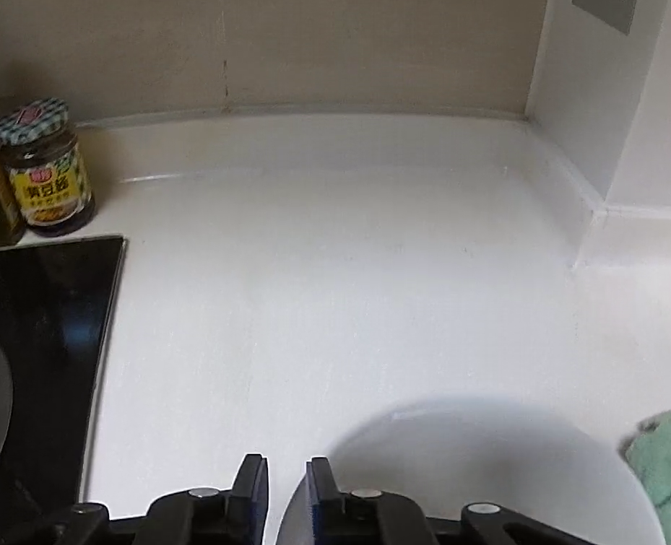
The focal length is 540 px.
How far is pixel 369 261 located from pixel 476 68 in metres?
0.278

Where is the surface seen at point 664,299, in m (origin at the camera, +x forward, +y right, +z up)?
(0.425, 0.299, -0.014)

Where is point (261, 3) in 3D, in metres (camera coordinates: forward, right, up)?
(0.464, -0.064, 0.257)

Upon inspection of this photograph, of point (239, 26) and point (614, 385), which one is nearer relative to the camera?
point (614, 385)

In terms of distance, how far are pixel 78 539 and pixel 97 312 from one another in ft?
0.958

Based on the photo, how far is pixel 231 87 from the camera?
1.675ft

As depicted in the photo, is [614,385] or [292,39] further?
[292,39]

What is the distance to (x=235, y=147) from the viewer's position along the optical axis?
1.551 ft

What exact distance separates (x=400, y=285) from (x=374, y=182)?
0.377ft

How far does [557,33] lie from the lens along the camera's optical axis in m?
0.424

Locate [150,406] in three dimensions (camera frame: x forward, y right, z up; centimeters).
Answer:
(30.1, -11.0, -7.9)

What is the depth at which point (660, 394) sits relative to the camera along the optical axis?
356 mm

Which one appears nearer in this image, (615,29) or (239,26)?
(615,29)

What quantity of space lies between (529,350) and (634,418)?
9.6 cm

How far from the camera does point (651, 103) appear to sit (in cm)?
34.3

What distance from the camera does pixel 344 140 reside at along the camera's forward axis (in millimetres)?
492

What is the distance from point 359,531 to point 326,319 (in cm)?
26.9

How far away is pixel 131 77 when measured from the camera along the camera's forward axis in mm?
480

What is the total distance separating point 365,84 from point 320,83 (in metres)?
0.046

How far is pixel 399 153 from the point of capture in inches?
19.35

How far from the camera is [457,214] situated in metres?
0.452
